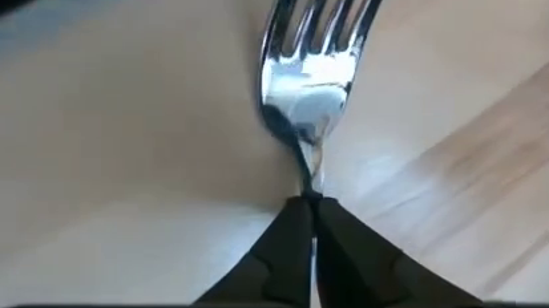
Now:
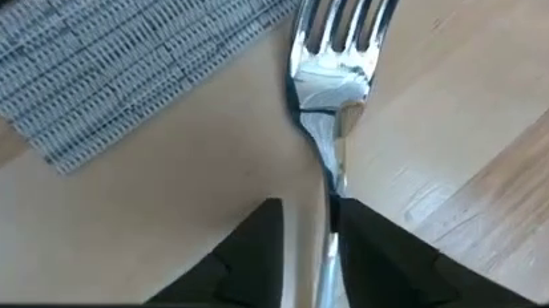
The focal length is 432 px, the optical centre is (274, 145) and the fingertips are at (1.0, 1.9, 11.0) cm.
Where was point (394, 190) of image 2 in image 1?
[340, 158]
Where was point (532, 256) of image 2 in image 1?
[474, 240]
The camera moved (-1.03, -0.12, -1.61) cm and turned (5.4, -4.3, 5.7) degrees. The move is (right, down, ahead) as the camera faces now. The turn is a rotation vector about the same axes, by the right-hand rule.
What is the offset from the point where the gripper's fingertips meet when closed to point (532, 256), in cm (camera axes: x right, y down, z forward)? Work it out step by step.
Same point in image 1: (474, 240)
Lens distortion: small
Without the rotation = (474, 240) rotated by (-5.4, 4.3, -5.7) degrees = (532, 265)
Shift in y = 265 - 256 = 9 px, too small to triangulate
Depth ≈ 18.0 cm
Right of the camera ≈ 10.9 cm
Down from the camera ≈ 4.7 cm
From the fingertips = (right, down, depth) - fingertips = (10.9, 4.7, 18.0) - (1.0, 1.9, 11.0) = (9.9, 2.8, 7.0) cm
If I closed now, would that point be between the fingertips? no
